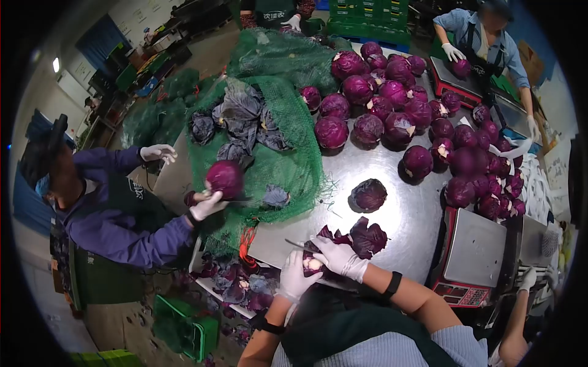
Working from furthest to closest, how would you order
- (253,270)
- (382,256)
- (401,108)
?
(253,270)
(401,108)
(382,256)

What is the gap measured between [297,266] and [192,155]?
0.628m

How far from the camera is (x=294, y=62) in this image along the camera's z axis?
0.708 m

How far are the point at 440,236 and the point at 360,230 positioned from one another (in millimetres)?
297

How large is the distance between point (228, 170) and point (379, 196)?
0.461 metres

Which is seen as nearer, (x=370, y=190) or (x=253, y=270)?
(x=370, y=190)

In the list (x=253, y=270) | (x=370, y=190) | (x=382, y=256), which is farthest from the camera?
(x=253, y=270)

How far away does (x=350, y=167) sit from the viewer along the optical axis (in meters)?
0.636

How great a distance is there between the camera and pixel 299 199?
575 millimetres

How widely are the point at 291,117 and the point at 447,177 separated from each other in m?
0.626

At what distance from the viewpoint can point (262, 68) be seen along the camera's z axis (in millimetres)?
708

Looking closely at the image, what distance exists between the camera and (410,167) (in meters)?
0.520

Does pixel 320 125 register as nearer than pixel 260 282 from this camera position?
Yes

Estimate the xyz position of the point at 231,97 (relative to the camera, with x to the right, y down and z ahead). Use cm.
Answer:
(-22.7, -29.5, 58.8)

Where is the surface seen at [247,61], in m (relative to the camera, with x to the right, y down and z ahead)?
(-0.217, -0.533, 0.700)

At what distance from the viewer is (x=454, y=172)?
54.1 cm

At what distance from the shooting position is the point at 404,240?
1.671ft

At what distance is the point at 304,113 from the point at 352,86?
197 mm

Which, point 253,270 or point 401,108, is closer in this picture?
point 401,108

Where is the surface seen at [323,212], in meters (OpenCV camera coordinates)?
(0.088, 0.102, 0.597)

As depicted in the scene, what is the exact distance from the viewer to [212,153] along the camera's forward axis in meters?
0.786

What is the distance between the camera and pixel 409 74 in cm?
58.3

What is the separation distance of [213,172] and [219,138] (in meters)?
0.408
